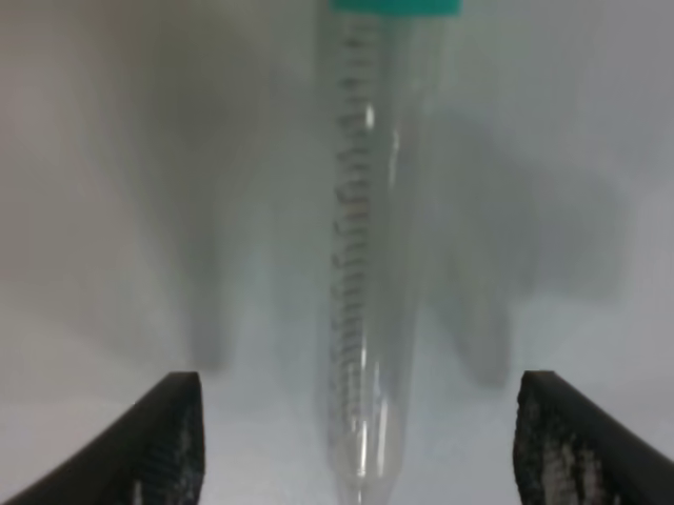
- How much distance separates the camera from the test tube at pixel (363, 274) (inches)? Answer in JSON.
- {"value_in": 5.0}
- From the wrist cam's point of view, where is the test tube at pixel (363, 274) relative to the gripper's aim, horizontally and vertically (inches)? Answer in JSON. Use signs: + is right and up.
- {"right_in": 0.1, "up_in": 0.8}
